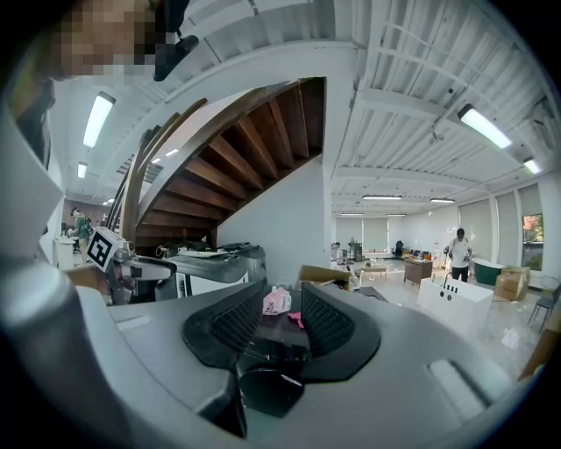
nearer of pixel (311, 251) and pixel (334, 224):
Pixel (311, 251).
further back: the washing machine located at (281, 337) or pixel (244, 117):
Pixel (244, 117).
depth of pixel (282, 151):
146.3 centimeters.
pixel (243, 134) depth value:
97.4 centimeters.
est. distance the washing machine located at (281, 337) to pixel (311, 251):
147.9 centimeters.
pixel (177, 265) depth from viewpoint:
71.4 centimeters.
pixel (177, 265) distance from pixel (282, 151):
151.1 centimeters.
